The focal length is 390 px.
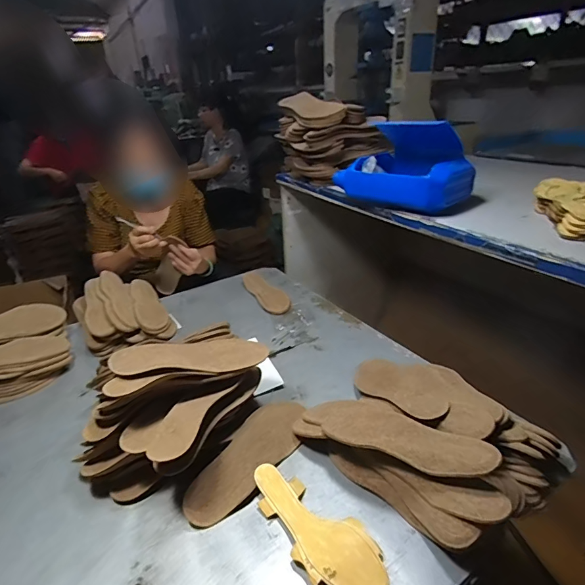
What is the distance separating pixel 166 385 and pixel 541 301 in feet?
3.575

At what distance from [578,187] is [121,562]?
1.019 metres

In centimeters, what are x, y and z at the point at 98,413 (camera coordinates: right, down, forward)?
(-30.8, 19.3, 62.4)

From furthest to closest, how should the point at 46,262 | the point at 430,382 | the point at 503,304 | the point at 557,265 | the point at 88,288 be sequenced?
the point at 46,262 > the point at 503,304 > the point at 88,288 > the point at 430,382 > the point at 557,265

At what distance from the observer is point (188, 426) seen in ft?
1.871

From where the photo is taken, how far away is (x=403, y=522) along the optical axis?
545 mm

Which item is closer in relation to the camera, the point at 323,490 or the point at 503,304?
the point at 323,490

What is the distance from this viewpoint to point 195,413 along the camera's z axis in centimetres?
59.6

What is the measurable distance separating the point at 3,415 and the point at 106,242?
0.651 m

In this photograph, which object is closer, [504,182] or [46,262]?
[504,182]

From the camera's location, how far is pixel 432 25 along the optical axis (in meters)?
2.128

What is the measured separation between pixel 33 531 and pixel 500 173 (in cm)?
156.9

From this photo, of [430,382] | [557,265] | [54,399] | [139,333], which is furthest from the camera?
[139,333]

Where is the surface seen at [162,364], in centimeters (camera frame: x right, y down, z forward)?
(-21.5, 11.9, 64.7)

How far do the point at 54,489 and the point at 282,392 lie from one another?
41.4 centimetres

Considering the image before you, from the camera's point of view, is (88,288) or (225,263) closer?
(88,288)

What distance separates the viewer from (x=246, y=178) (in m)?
2.829

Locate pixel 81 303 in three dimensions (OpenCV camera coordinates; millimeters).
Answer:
(-583, 30, 1085)

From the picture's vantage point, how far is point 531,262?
24.75 inches

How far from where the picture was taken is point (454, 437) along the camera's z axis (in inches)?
21.04

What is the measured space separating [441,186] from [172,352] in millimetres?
593

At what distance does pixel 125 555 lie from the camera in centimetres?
52.5

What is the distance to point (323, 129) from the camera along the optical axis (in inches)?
40.74
